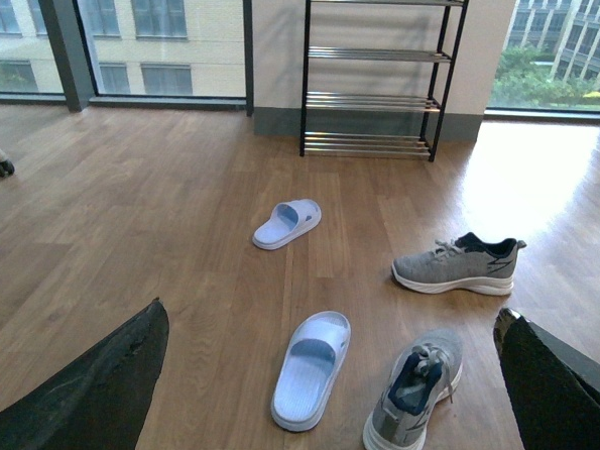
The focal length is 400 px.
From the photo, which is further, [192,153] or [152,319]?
[192,153]

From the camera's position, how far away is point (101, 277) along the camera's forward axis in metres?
0.882

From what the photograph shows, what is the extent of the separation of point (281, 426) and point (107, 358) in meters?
0.586

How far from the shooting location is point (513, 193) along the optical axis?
1279mm

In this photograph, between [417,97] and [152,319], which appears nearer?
[152,319]

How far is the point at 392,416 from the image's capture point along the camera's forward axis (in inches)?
21.23

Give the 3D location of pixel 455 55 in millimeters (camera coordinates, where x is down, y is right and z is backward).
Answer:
(-588, 541, -1414)

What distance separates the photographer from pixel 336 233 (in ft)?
3.461

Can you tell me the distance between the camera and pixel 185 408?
62.2 centimetres

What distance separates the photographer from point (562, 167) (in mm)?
1457

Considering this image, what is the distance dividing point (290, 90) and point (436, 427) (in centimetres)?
130.5

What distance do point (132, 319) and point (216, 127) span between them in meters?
1.762

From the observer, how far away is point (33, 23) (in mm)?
1947

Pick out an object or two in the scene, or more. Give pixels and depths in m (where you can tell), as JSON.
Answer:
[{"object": "small castor", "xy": [2, 167], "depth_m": 1.320}, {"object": "floor", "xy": [122, 246], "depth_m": 0.988}, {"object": "grey sneaker", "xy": [413, 398], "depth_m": 0.529}, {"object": "shoe rack", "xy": [373, 54]}]

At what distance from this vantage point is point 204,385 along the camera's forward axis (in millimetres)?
658

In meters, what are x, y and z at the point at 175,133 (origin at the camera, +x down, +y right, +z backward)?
(-0.384, -0.522, -1.687)

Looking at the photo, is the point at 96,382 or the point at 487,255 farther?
the point at 487,255

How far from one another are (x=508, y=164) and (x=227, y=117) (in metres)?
1.209
